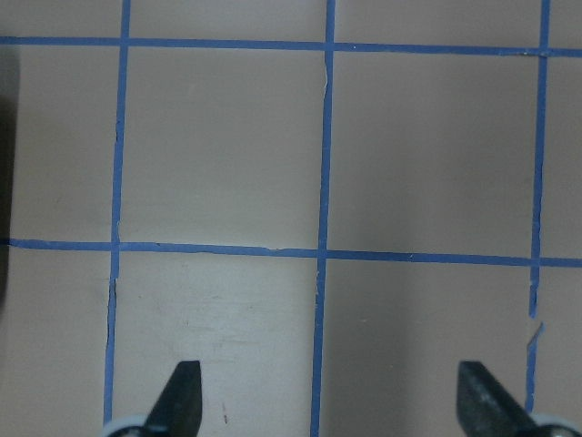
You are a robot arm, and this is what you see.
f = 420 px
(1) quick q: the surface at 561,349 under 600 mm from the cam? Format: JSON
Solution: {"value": true}
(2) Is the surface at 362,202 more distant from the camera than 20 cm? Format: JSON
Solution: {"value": true}
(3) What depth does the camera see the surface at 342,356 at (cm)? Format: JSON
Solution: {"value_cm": 48.1}
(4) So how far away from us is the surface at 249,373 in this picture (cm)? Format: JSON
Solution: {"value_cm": 48.4}
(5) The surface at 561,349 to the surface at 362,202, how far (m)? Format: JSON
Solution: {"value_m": 0.279}
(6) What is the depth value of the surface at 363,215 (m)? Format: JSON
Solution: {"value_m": 0.482}
